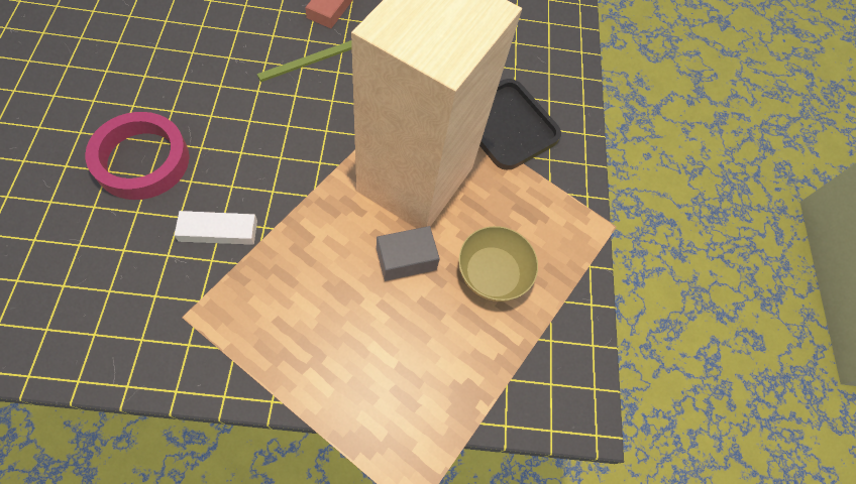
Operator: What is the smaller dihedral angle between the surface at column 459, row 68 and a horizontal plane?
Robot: about 0 degrees
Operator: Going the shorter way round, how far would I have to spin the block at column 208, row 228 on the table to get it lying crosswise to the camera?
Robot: about 0 degrees
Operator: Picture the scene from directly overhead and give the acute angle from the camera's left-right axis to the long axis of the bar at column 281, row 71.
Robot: about 30 degrees
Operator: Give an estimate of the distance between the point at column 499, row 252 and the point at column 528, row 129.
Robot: about 181 mm
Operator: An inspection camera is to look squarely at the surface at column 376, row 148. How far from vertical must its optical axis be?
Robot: about 90 degrees
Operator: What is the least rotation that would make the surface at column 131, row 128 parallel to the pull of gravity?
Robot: about 0 degrees
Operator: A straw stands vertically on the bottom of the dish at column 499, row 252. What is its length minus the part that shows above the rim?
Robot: about 27 mm
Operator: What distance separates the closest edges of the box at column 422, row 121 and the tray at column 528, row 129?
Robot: about 28 mm
